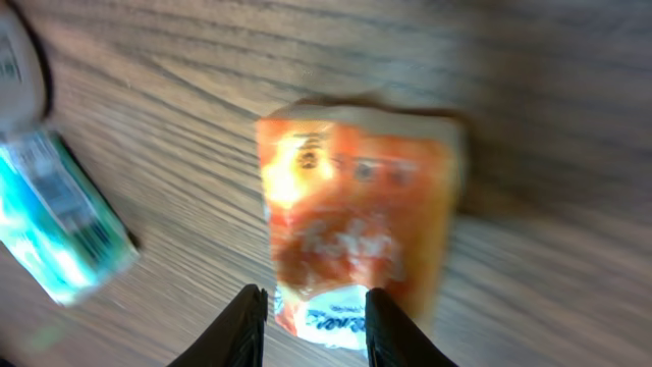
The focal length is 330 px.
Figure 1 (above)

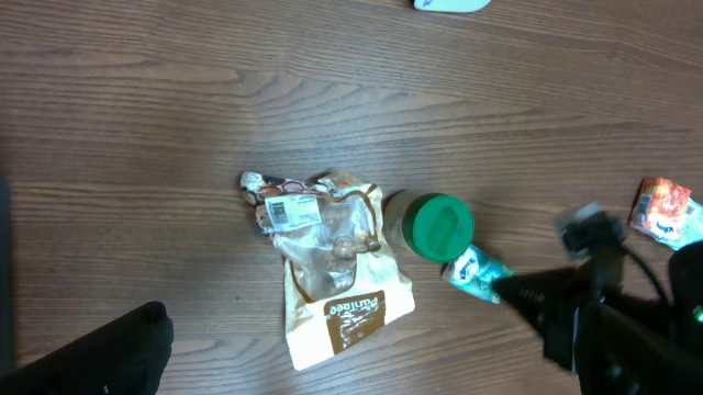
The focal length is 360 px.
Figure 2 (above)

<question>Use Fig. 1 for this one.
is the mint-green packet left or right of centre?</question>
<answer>Left.</answer>
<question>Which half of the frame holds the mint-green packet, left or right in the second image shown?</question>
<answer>Right.</answer>
